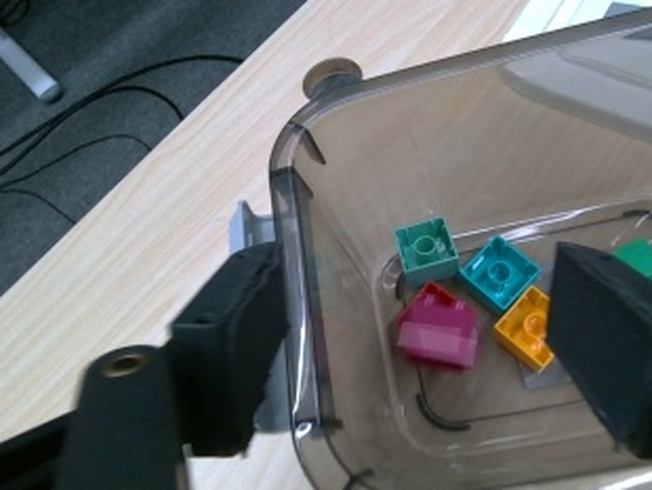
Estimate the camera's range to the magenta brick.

~25.0 centimetres.

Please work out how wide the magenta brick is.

~4.5 centimetres.

